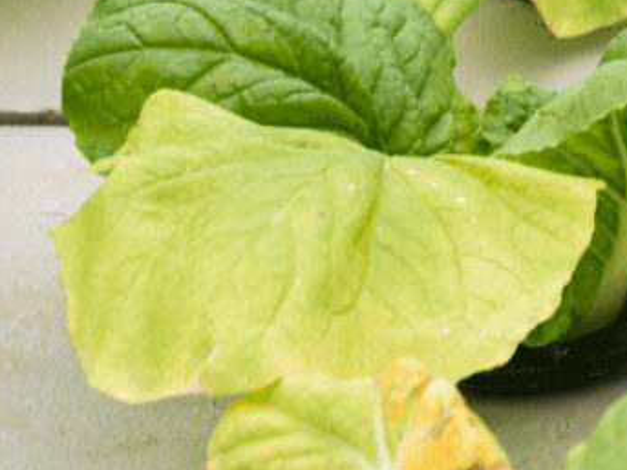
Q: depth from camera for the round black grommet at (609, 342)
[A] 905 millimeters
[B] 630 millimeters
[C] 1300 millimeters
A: B
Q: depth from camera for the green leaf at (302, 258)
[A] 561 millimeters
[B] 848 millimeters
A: A
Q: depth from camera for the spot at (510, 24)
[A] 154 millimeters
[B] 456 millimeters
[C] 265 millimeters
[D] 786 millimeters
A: D
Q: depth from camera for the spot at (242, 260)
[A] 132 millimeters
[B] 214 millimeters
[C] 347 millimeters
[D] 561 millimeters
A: D
